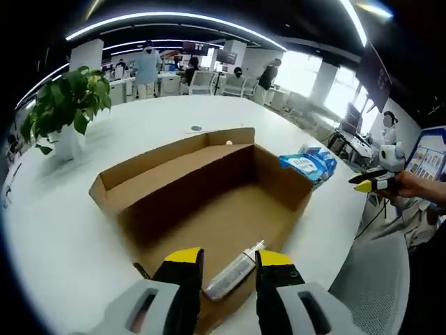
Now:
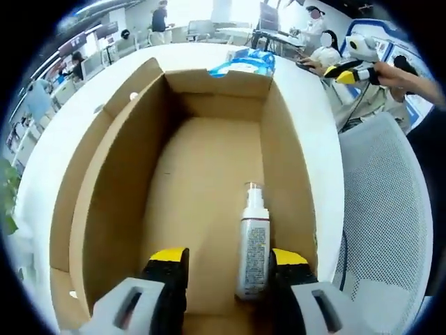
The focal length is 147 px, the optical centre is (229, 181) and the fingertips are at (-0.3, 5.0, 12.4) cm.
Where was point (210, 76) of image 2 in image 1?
[279, 162]
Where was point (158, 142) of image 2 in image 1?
[225, 184]
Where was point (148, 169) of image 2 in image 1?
[206, 196]
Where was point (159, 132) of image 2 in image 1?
[231, 178]
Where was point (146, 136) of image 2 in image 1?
[224, 176]
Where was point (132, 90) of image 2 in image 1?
[229, 138]
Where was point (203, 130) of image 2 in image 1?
[257, 195]
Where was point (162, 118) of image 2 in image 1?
[238, 171]
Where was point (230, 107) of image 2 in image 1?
[281, 190]
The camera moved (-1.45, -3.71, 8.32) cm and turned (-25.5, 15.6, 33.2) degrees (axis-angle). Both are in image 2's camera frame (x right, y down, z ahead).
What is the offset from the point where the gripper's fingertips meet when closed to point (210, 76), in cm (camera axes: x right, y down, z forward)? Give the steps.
Match in image 1: (279, 162)
Lens distortion: too large to triangulate
Depth ≈ 15.7 cm
Right of the camera ≈ -2.6 cm
Down from the camera ≈ -13.9 cm
Offset = (right, down, depth) − fingertips = (-2.6, -13.9, 15.7) − (-0.3, 5.0, 12.4) = (-2.3, -18.9, 3.3) cm
If I closed now, would that point be between the fingertips? no
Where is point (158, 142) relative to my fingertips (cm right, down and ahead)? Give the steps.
Match in image 1: (225, 184)
Lens distortion: too large to triangulate
Depth ≈ 18.3 cm
Right of the camera ≈ -9.9 cm
Down from the camera ≈ -5.4 cm
Offset = (right, down, depth) − fingertips = (-9.9, -5.4, 18.3) − (-0.3, 5.0, 12.4) = (-9.6, -10.4, 5.9) cm
If I closed now, would that point be between the fingertips? no
